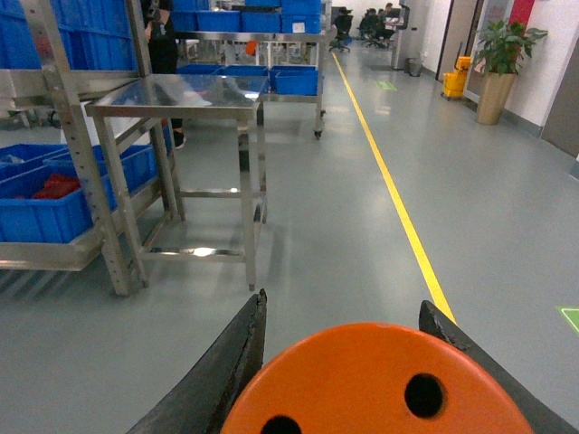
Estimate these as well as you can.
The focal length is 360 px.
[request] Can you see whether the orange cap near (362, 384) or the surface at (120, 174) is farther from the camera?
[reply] the surface at (120, 174)
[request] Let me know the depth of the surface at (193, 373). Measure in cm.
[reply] 7 cm
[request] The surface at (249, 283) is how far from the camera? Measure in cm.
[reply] 158 cm
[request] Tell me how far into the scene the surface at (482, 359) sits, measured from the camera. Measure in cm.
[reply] 7 cm
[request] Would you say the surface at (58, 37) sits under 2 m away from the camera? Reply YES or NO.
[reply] YES
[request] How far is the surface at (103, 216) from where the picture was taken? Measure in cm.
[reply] 132 cm
